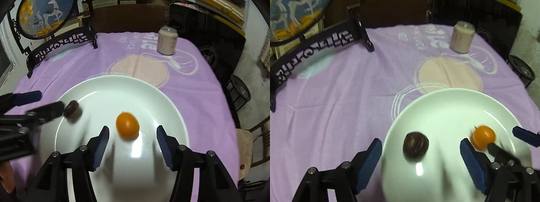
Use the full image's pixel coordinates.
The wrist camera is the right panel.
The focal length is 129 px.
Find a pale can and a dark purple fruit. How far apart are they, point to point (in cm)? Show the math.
Pale can: pixel (462, 39), depth: about 32.1 cm
Dark purple fruit: pixel (416, 145), depth: about 17.1 cm
Offset across the image: about 27.6 cm
Depth offset = 32.1 - 17.1 = 15.0 cm
Total distance = sqrt(offset across the image^2 + depth offset^2) = sqrt(27.6^2 + 15.0^2) = 31.4 cm
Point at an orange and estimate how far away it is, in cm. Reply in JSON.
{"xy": [483, 139], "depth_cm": 17.6}
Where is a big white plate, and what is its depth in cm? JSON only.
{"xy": [441, 103], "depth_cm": 21.9}
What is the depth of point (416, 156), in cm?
16.9
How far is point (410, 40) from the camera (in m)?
0.372
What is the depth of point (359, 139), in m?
0.189
